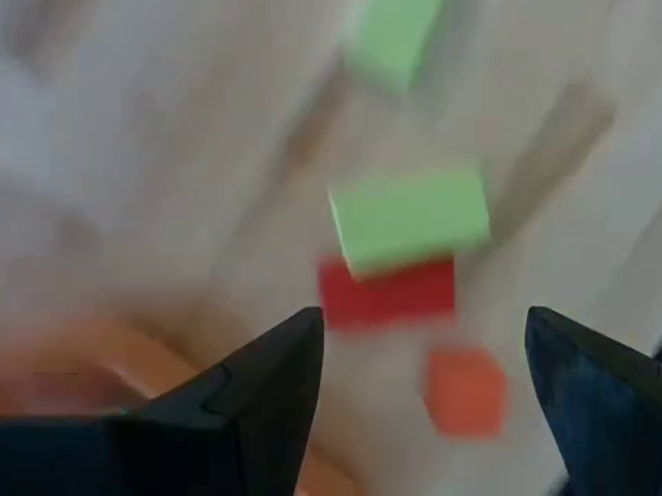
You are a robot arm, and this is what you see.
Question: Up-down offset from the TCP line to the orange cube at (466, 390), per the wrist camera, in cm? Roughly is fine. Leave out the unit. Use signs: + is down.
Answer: 7

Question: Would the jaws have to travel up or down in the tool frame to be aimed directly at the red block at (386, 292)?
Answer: down

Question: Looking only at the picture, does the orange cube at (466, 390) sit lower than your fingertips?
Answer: Yes.

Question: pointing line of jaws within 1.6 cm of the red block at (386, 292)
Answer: No.

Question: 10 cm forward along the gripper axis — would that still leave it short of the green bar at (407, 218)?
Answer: No.

